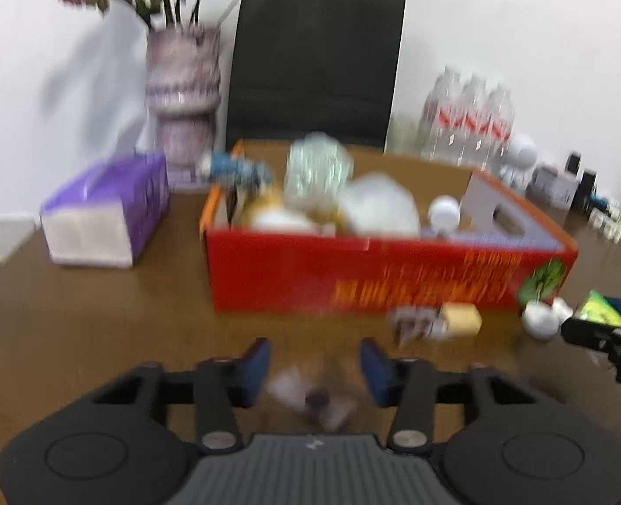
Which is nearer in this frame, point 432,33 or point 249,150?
point 249,150

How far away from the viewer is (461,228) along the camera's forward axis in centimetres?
40.5

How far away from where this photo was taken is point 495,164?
24.21 inches

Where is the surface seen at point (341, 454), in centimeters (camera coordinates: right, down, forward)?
(0.6, 3.8, 5.4)

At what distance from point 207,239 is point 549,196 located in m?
0.764

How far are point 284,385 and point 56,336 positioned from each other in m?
0.182

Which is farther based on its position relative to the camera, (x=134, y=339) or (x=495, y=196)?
(x=495, y=196)

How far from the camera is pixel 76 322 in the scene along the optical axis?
0.205 m

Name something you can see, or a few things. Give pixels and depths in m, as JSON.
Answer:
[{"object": "yellow block", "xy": [461, 319], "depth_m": 0.237}, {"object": "small purple-and-white wrapper", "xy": [310, 398], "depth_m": 0.183}, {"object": "crumpled wrapper", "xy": [413, 322], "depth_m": 0.237}, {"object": "red cardboard box", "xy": [363, 273], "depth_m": 0.221}, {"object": "purple tissue box", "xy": [105, 217], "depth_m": 0.240}]

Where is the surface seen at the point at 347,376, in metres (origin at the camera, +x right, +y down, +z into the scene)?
(0.024, 0.079, 0.199)

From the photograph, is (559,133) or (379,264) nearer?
(379,264)

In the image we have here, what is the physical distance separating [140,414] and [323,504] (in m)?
0.047

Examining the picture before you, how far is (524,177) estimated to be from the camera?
61.6cm

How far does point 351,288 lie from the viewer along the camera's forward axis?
0.228 m

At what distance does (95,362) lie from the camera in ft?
0.589

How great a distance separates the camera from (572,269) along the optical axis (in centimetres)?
35.4

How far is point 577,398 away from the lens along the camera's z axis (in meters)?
0.177

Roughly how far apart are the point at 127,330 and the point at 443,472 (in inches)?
8.99
